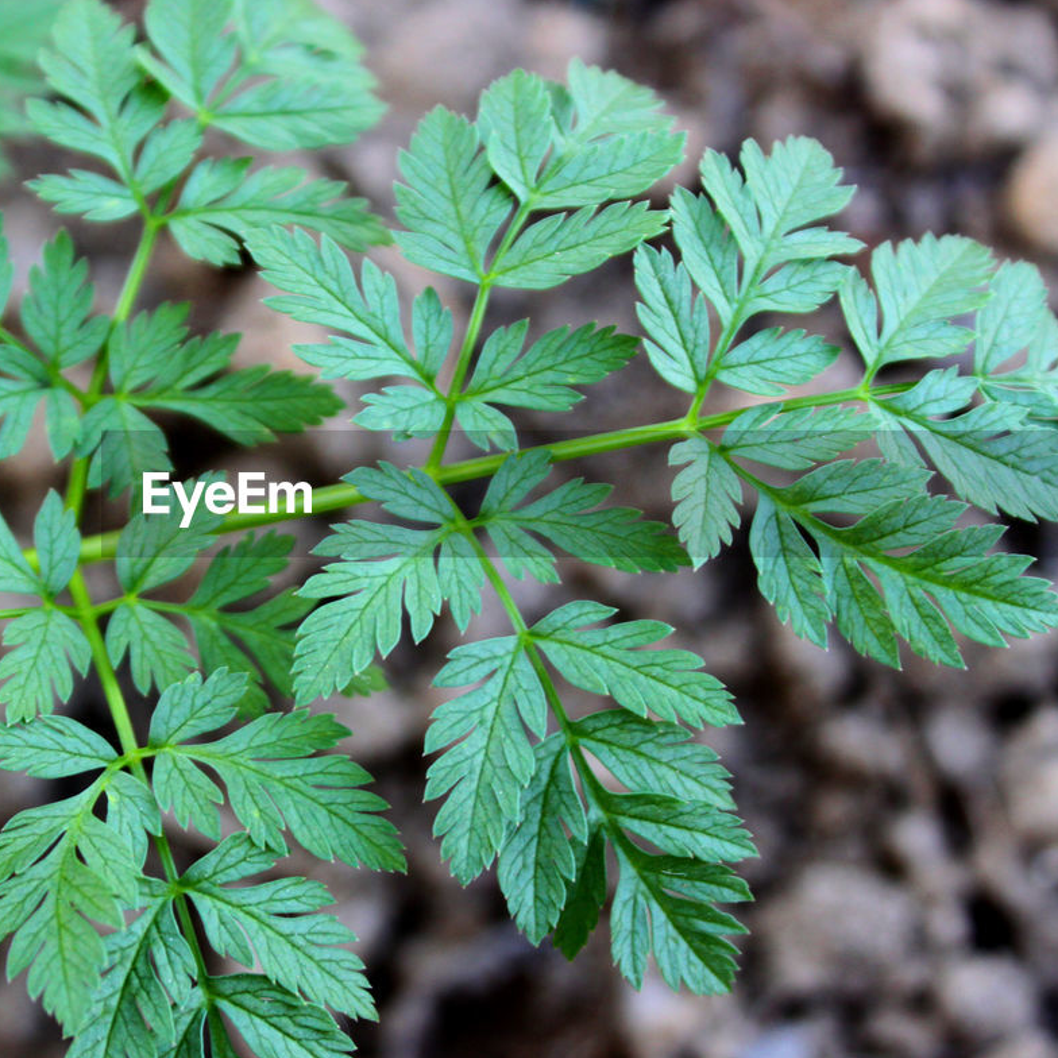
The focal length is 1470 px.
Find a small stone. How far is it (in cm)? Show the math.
Location: (958, 69)
Endpoints: (861, 42), (1050, 95)
Span in the image = √((1050 - 861)² + (95 - 42)²) = 196 px
Actual span ≈ 2.7 cm
Depth = focal length × actual span / span in the image = 1470 × 2.7 / 196 = 20.3 cm
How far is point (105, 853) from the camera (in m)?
0.12
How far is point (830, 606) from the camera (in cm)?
12.0
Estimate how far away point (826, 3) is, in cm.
21.2
